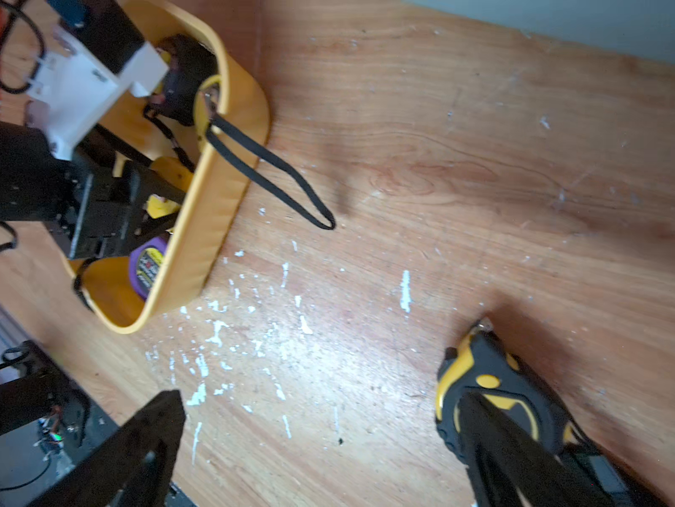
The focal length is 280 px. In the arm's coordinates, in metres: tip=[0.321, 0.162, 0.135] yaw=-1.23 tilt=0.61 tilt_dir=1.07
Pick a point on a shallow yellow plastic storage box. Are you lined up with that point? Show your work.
Shallow yellow plastic storage box: pixel (216, 189)
Spot straight below the gripper: (398, 319)
Gap right in the picture ≈ -0.130 m
Gap up in the picture ≈ 0.090 m
Picture right, in the arm's axes = (cos(yaw), sin(yaw)) = (cos(-1.23), sin(-1.23)) = (0.334, -0.942)
Picture up, in the arm's axes = (-sin(yaw), cos(yaw)) = (0.942, 0.334)
Move = gap right · picture right + gap up · picture up = -0.130 · (0.334, -0.942) + 0.090 · (0.942, 0.334) = (0.041, 0.153) m
Goal = tip + move = (0.321, 0.162) + (0.041, 0.153) = (0.362, 0.315) m
Length of the move = √(0.041² + 0.153²) = 0.158 m
Lined up (within 0.02 m)? 0.158 ≥ 0.02, so no
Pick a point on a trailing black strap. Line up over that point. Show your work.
Trailing black strap: pixel (149, 113)
Spot straight below the gripper: (398, 319)
Gap right in the picture ≈ -0.225 m
Gap up in the picture ≈ 0.164 m
Picture right, in the arm's axes = (cos(yaw), sin(yaw)) = (cos(-1.23), sin(-1.23)) = (0.334, -0.942)
Picture up, in the arm's axes = (-sin(yaw), cos(yaw)) = (0.942, 0.334)
Move = gap right · picture right + gap up · picture up = -0.225 · (0.334, -0.942) + 0.164 · (0.942, 0.334) = (0.079, 0.267) m
Goal = tip + move = (0.321, 0.162) + (0.079, 0.267) = (0.400, 0.429) m
Length of the move = √(0.079² + 0.267²) = 0.278 m
Lined up to begin with (within 0.02 m)? 0.278 ≥ 0.02, so no
